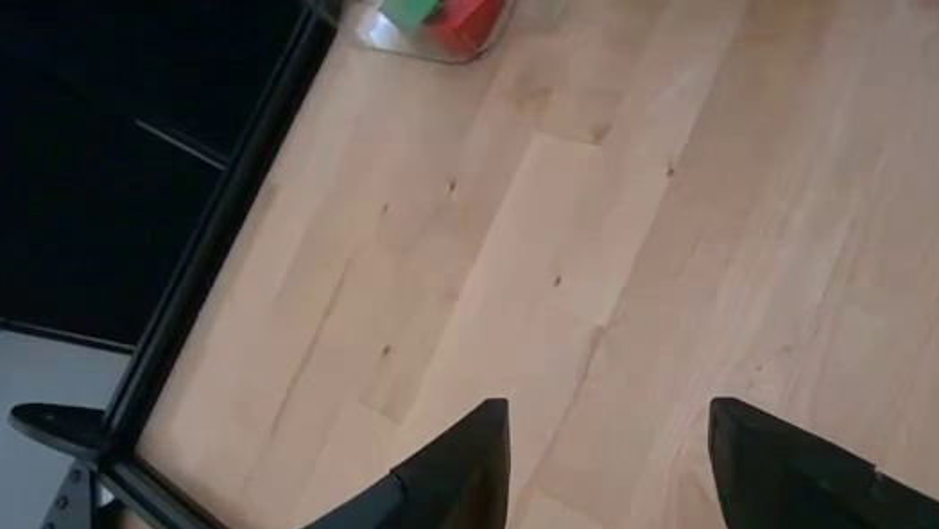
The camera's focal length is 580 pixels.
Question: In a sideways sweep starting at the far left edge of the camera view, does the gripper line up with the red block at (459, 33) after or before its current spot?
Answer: Before.

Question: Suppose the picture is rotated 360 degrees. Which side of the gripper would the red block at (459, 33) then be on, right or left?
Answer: Left.

